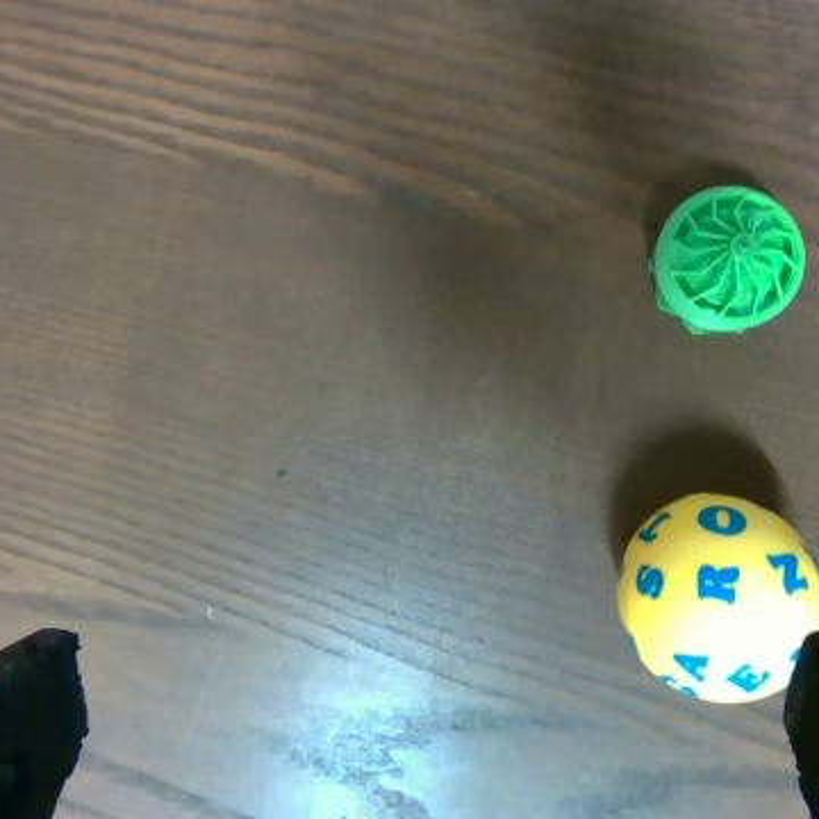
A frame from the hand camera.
**Question:** Does a 11 cm opening suffice to grasp the green ball @ x=729, y=260 across its width?
A. Yes
B. No
**Answer:** A

**Question:** The yellow lettered ball @ x=724, y=592 — depth?
A. 47.6 cm
B. 21.8 cm
**Answer:** B

**Question:** Need depth of the green ball @ x=729, y=260 from the camera.
A. 51.3 cm
B. 25.6 cm
**Answer:** B

